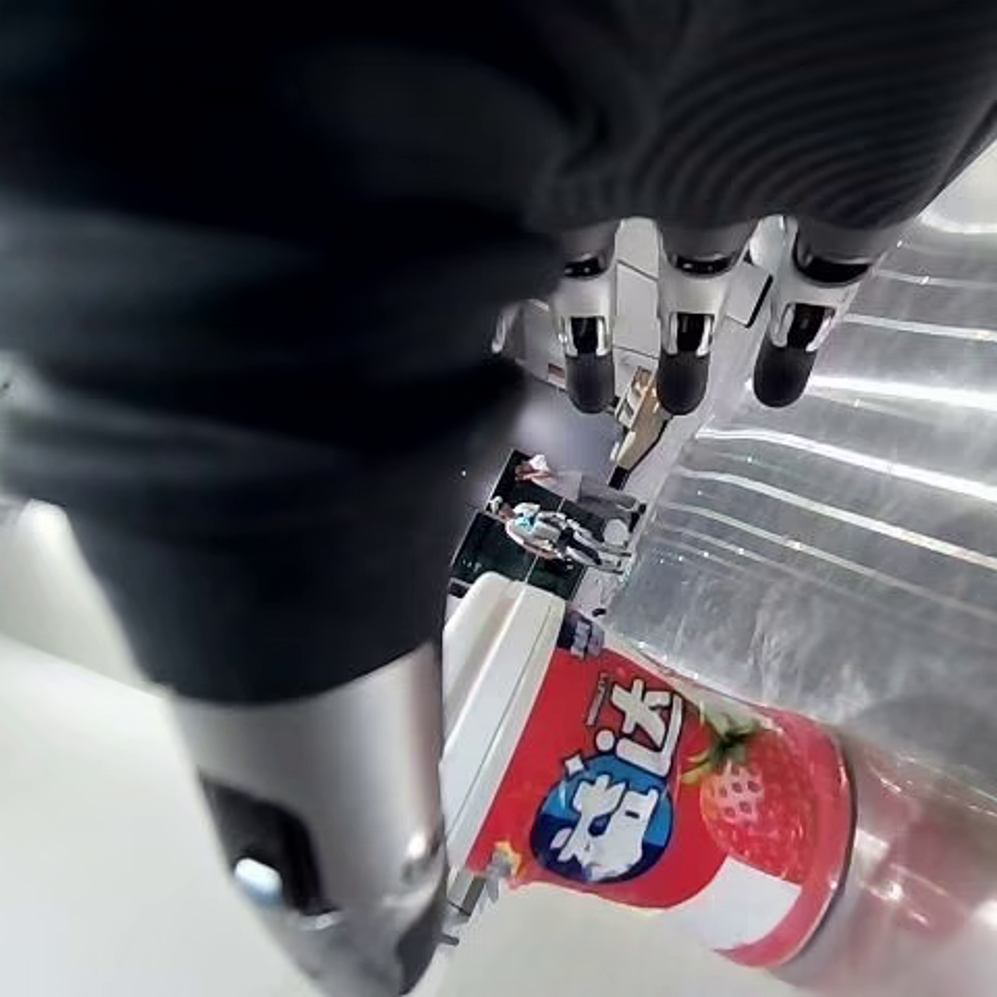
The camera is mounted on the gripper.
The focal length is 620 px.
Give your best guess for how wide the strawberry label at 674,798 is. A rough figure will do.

The estimated width of the strawberry label at 674,798 is 0.05 m.

